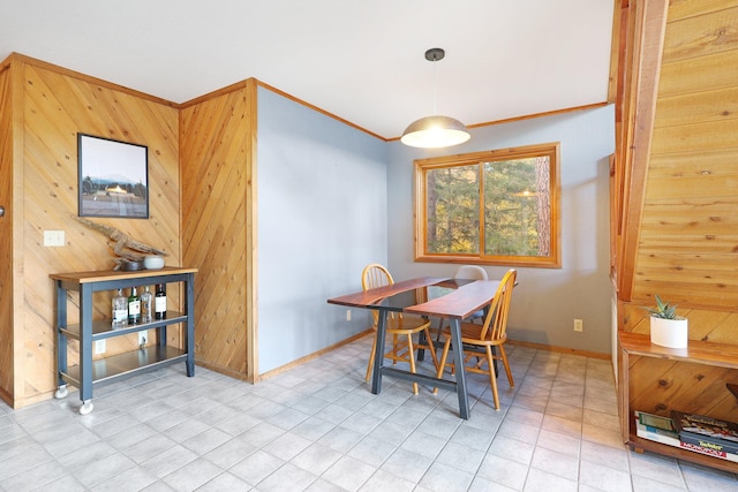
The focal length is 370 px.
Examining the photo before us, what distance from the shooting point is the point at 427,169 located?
4559mm

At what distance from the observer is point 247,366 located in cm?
292

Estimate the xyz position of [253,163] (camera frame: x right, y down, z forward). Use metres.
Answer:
(-0.91, -0.66, 2.89)

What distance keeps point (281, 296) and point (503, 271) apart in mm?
2356

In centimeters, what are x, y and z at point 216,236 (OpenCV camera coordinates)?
(-132, -8, 316)

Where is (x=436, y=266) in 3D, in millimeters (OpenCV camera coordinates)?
(811, 249, 4406)

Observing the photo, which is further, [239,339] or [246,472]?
[239,339]

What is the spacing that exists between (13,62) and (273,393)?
2848mm

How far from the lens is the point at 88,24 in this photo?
213 centimetres

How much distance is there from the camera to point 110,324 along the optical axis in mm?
2754

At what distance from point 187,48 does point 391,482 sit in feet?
9.22

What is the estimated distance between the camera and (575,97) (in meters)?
3.29

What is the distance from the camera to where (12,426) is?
221 cm

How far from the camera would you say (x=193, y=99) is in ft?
10.8

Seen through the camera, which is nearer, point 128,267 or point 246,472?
point 246,472

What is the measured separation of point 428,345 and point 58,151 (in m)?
3.26

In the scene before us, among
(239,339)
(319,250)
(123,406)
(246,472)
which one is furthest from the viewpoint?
(319,250)

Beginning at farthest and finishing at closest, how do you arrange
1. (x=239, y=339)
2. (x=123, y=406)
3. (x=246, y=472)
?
(x=239, y=339) → (x=123, y=406) → (x=246, y=472)

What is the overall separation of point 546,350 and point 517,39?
2852mm

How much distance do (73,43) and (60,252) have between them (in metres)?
1.44

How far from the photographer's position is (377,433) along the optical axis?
2.14 meters

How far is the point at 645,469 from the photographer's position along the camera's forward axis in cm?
178

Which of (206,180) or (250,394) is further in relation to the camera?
(206,180)
